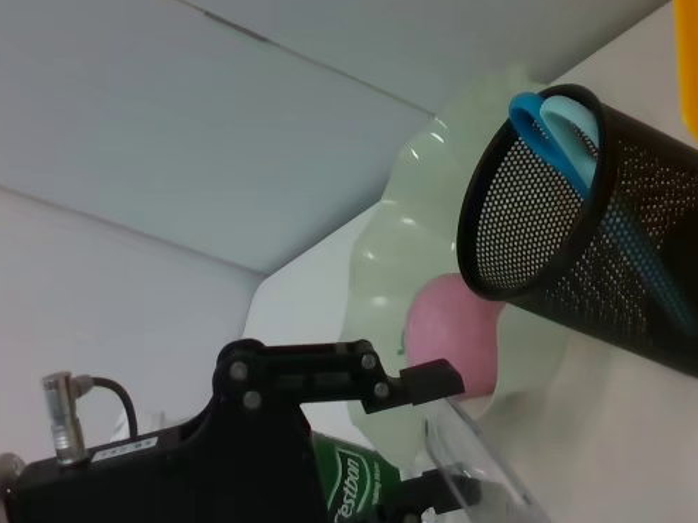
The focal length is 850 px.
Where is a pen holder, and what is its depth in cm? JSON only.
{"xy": [527, 205], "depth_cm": 34.3}
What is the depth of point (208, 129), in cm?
68.9
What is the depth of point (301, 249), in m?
0.87
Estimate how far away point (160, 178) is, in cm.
78.4
